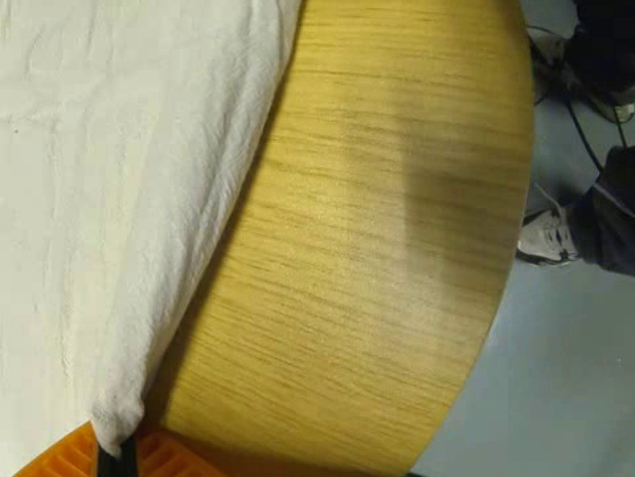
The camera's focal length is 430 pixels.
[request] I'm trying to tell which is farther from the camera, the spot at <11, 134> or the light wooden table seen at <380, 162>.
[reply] The spot at <11, 134> is farther.
